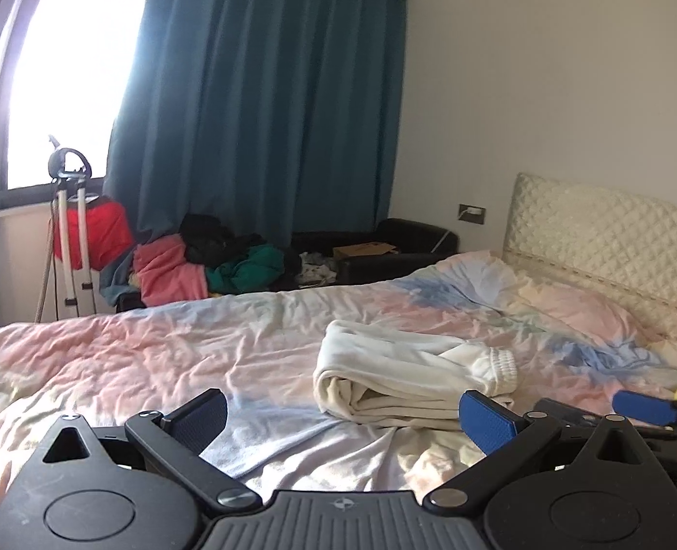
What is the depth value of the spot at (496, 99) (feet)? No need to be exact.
5
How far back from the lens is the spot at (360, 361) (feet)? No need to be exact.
2
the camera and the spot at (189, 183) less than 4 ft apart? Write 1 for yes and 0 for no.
0
